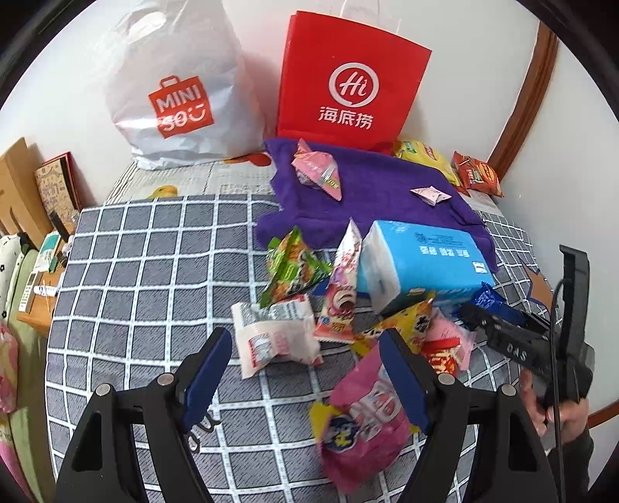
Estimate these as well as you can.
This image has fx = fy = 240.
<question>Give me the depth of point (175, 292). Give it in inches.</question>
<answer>about 8.3 in</answer>
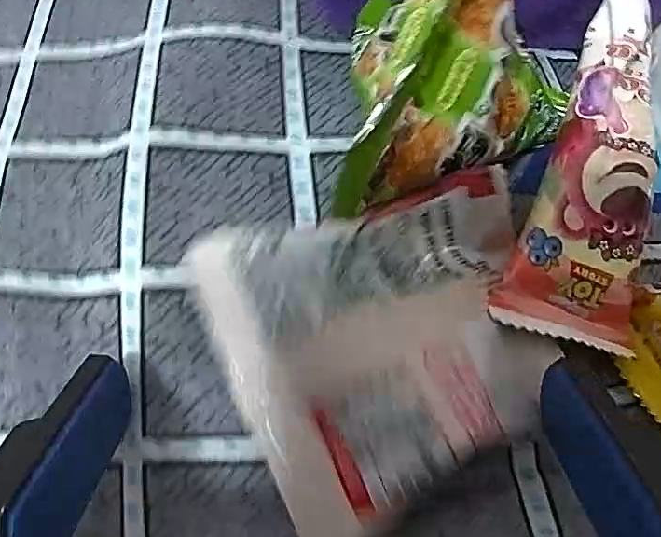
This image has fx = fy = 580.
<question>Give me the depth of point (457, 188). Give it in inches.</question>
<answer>about 4.9 in</answer>
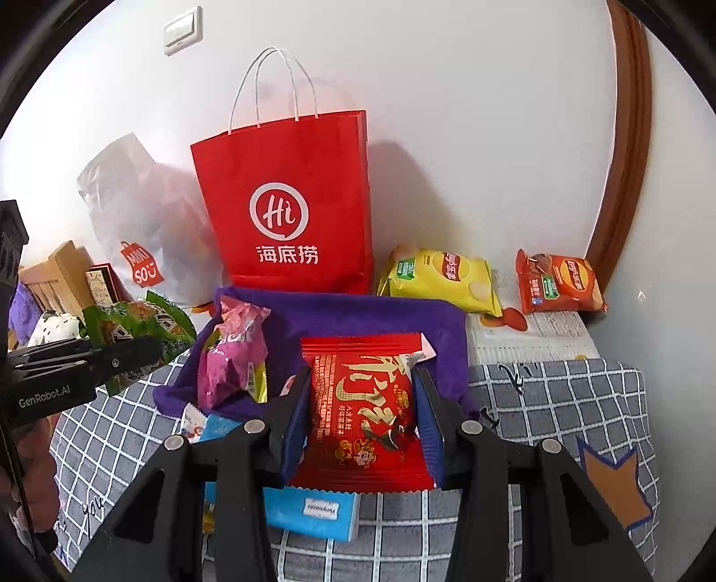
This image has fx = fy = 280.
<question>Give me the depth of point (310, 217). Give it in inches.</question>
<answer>about 13.3 in</answer>
